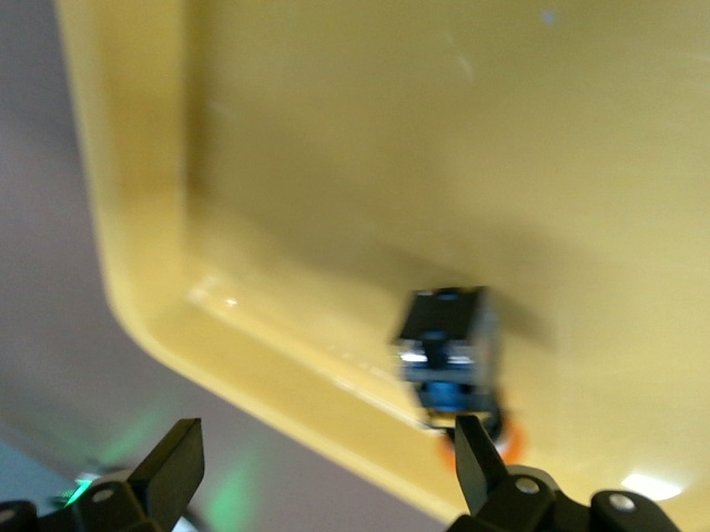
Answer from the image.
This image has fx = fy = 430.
From the fingertips, the distance to the yellow tray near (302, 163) comes to 4.0 inches.
